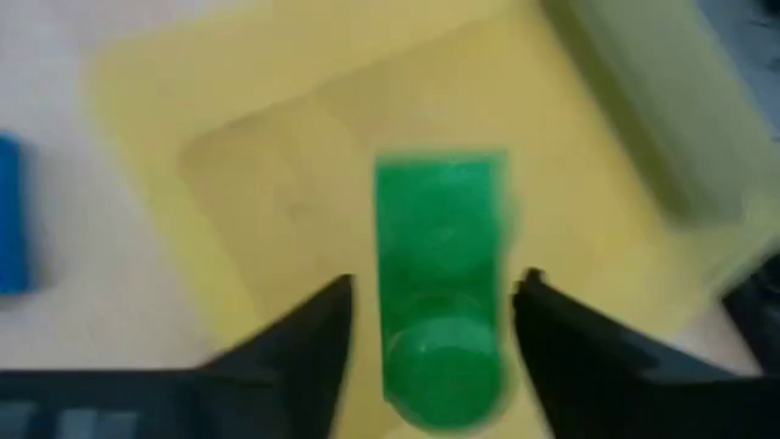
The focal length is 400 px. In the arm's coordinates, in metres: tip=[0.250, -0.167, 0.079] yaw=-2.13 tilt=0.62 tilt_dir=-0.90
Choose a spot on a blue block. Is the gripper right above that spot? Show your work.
Blue block: at (15, 256)
Going straight down, the gripper lands at: (375, 297)
Gap right in the picture: about -0.142 m
Gap up in the picture: about 0.015 m
Picture right, in the arm's axes = (cos(yaw), sin(yaw)) = (cos(-2.13), sin(-2.13)) = (-0.531, -0.848)
Picture up, in the arm's axes = (-sin(yaw), cos(yaw)) = (0.848, -0.531)
Move = gap right * picture right + gap up * picture up = -0.142 * (-0.531, -0.848) + 0.015 * (0.848, -0.531) = (0.088, 0.112) m
New position = tip + move = (0.250, -0.167) + (0.088, 0.112) = (0.338, -0.055) m
Length of the move = sqrt(0.088^2 + 0.112^2) = 0.142 m
Lined up (within 0.02 m)? 0.142 >= 0.02, so no
